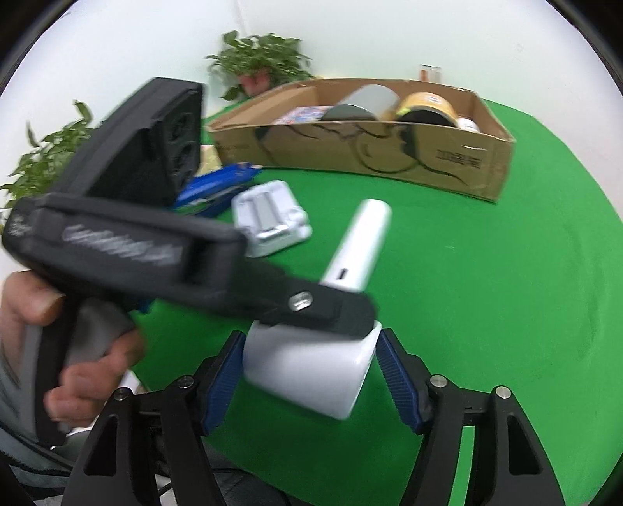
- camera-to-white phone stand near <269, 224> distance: 229 millimeters
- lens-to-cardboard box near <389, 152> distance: 247 millimeters
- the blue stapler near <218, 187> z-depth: 262 millimeters
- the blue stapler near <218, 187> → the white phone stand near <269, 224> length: 96 millimeters
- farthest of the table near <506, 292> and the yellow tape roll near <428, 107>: the yellow tape roll
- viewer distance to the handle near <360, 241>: 175 millimeters
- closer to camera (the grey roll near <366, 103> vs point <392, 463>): point <392, 463>
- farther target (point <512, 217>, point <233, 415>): point <512, 217>
